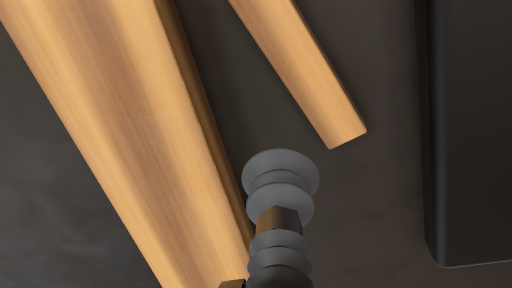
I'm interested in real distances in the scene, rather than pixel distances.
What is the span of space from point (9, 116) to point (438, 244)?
1.127 ft

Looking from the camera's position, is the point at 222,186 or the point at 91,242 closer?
the point at 222,186

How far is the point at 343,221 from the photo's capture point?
0.34 m

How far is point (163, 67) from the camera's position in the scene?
0.23 meters

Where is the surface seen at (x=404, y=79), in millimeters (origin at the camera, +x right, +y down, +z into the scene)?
(100, -43, 260)

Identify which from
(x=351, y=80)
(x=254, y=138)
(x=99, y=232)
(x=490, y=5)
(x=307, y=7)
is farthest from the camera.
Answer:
(x=99, y=232)

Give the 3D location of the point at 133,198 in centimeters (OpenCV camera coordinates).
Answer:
(-9.2, 4.1, 28.9)

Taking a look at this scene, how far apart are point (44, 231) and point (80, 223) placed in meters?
0.04

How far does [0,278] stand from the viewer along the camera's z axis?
0.42 metres

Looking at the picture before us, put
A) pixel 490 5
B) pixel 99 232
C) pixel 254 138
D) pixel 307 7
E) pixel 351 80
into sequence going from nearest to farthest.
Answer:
pixel 490 5, pixel 307 7, pixel 351 80, pixel 254 138, pixel 99 232

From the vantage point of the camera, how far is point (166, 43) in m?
0.22

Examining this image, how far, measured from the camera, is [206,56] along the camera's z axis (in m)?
0.26

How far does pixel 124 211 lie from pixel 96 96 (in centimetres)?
10.0

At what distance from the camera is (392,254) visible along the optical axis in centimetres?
36.1

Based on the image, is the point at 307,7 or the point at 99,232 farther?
the point at 99,232

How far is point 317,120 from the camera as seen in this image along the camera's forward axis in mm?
261

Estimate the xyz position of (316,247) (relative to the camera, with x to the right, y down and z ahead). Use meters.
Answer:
(0.057, 0.097, 0.361)

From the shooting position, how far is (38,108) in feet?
0.95

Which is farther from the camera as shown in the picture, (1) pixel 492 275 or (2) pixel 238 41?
(1) pixel 492 275

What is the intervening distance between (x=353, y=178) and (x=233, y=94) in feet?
0.39

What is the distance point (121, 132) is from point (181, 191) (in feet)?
0.20

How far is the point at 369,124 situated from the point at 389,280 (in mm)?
188

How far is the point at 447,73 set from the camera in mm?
214
